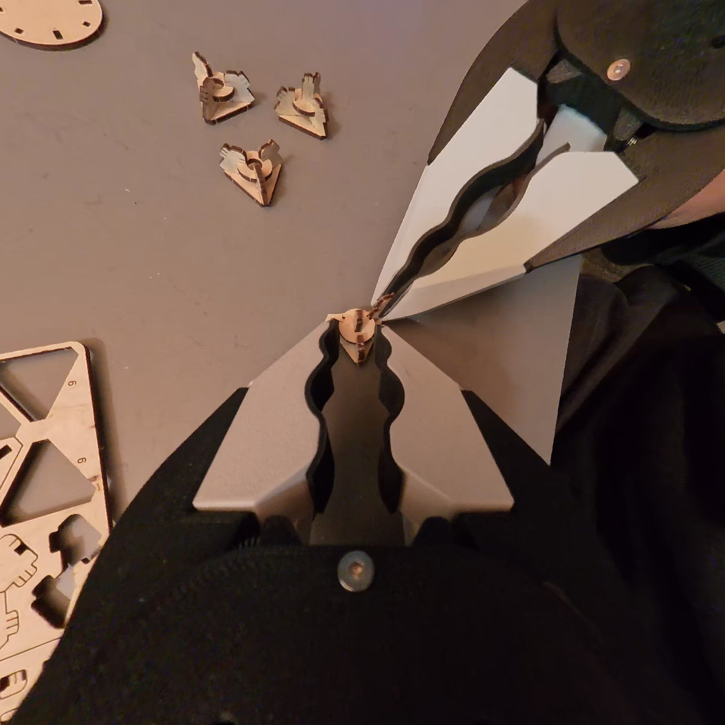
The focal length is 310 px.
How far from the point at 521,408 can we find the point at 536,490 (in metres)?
0.11

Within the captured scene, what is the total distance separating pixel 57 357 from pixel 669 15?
0.798 ft

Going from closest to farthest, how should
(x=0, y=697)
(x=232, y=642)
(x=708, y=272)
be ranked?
(x=232, y=642), (x=0, y=697), (x=708, y=272)

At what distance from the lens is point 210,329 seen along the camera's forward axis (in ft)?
0.47

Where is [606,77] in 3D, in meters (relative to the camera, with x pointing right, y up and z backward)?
(0.079, 0.092, -0.100)

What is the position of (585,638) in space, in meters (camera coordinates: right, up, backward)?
(0.031, -0.039, -0.043)

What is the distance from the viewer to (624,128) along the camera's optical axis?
10.2 centimetres

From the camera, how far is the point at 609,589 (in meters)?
0.05

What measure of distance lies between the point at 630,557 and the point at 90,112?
39.0 centimetres

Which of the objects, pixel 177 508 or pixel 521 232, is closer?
pixel 177 508

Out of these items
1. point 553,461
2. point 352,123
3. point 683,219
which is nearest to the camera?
point 683,219

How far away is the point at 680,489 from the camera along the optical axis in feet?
0.58

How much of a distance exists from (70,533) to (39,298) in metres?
0.10

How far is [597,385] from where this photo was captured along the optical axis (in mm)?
265

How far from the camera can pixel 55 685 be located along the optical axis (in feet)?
0.14

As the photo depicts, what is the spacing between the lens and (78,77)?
15.8 centimetres

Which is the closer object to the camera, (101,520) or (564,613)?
(564,613)

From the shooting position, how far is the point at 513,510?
0.06 meters

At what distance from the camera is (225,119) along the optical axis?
0.17 metres

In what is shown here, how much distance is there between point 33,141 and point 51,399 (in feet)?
0.41

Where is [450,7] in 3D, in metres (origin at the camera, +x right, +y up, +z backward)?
(0.069, 0.278, -0.240)

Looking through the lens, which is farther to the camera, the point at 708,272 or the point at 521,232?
the point at 708,272

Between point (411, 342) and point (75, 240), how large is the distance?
0.540ft
